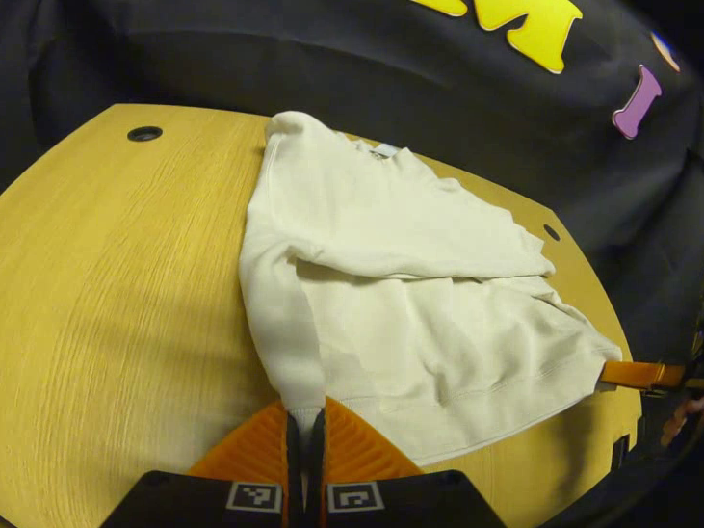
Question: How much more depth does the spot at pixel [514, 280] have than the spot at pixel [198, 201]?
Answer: Looks like 7.0 centimeters.

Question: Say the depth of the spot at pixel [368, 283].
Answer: That's 26.2 centimeters.

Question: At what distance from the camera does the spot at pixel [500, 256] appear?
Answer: Roughly 37.0 centimeters from the viewpoint.

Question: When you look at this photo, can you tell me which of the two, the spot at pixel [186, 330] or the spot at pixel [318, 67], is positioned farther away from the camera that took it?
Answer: The spot at pixel [318, 67] is deeper.

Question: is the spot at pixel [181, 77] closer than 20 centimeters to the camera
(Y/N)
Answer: N

